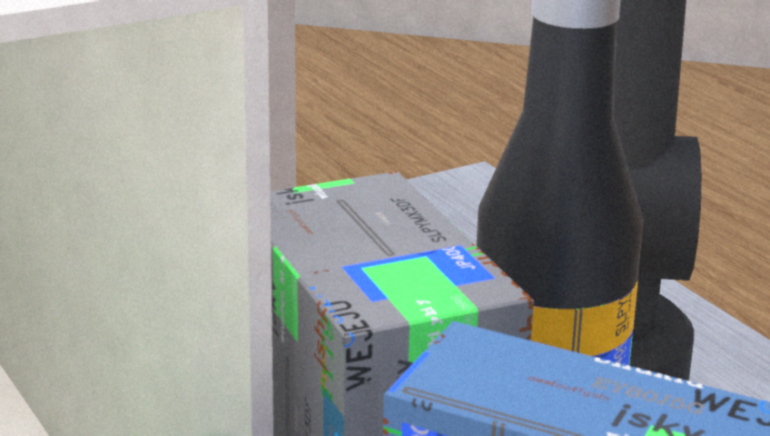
Can you tell how far the surface at column 57, row 431 is from the camera, in centimetres? Just the number.
66.3
In this picture, how far from the camera is the surface at column 33, row 411, in centimetres? Just the number.
69.2
Where along the depth axis is the surface at column 721, row 423, counting from the camera, in centimetres? Just the number.
36.6
Which is further off, the surface at column 310, row 12 or the surface at column 115, row 43?
surface at column 310, row 12
What's the camera's distance to the surface at column 316, row 288, in centimetres? Just the number.
45.9
